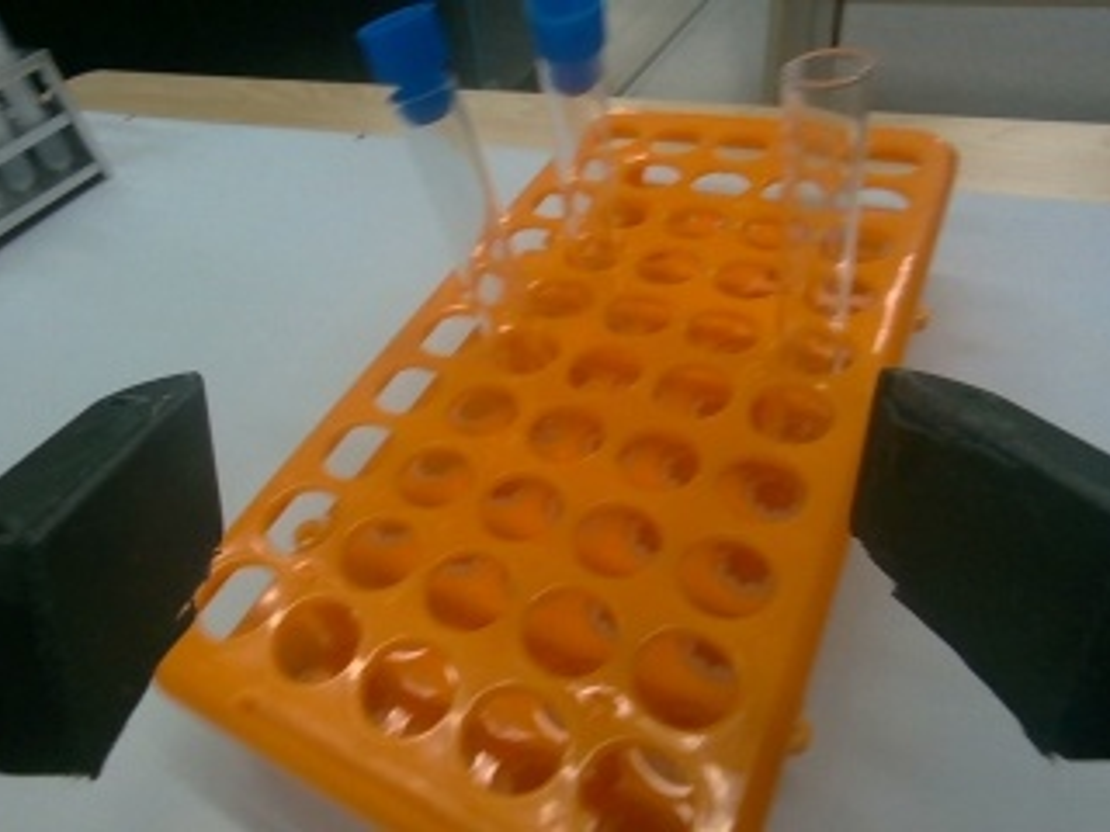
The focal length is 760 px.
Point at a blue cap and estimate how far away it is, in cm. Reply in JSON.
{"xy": [404, 39], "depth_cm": 14.9}
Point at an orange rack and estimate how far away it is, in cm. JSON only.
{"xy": [525, 563], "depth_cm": 15.4}
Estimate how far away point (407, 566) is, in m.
0.160
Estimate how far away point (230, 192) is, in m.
0.402
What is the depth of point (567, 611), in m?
0.147
